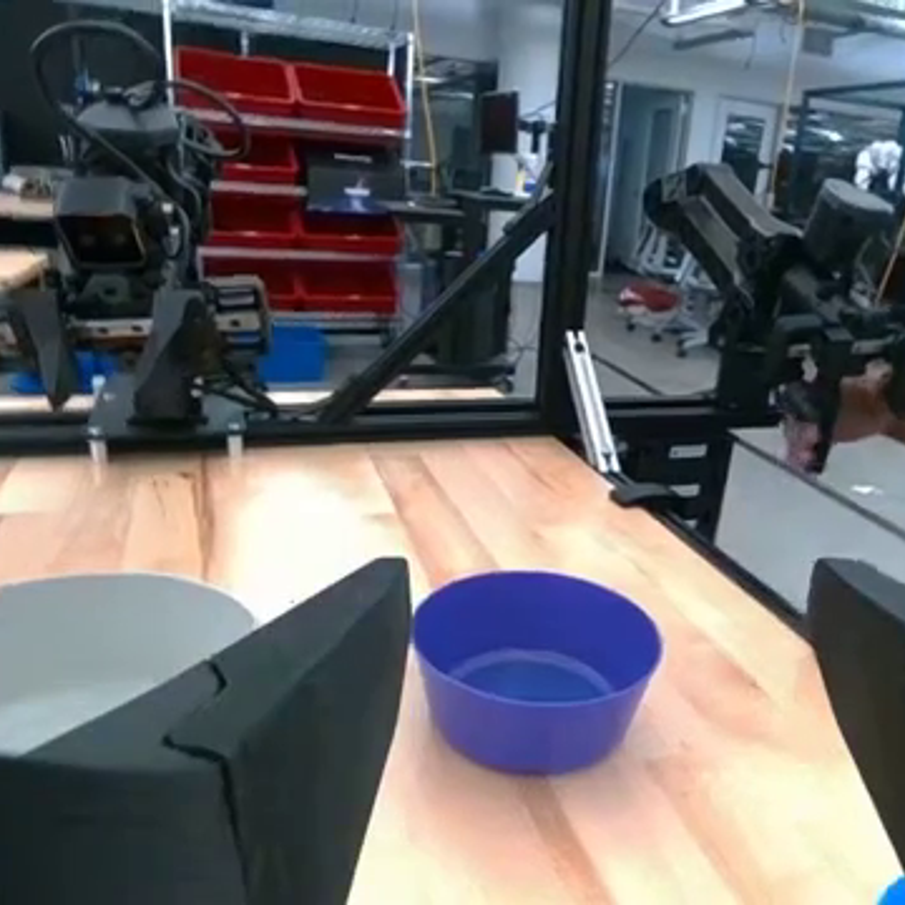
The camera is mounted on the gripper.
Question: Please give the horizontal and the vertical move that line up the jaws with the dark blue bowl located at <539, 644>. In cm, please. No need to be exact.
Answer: 1 cm left, then 19 cm down

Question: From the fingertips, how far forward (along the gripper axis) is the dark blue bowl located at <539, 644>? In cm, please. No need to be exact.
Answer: 28 cm

